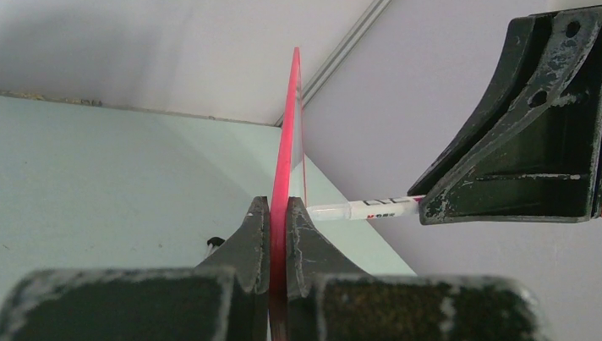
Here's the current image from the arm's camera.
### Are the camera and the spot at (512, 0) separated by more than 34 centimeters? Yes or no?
Yes

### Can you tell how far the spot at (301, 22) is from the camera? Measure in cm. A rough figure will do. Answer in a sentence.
In this image, the depth of the spot at (301, 22) is roughly 75 centimeters.

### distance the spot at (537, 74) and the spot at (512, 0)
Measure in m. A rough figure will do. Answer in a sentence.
Measured point to point, the spot at (537, 74) and the spot at (512, 0) are 0.75 meters apart.

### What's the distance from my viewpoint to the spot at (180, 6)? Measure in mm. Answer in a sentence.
Along the camera's viewing axis, the spot at (180, 6) is 528 millimeters out.

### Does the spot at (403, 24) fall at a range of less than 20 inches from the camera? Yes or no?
No

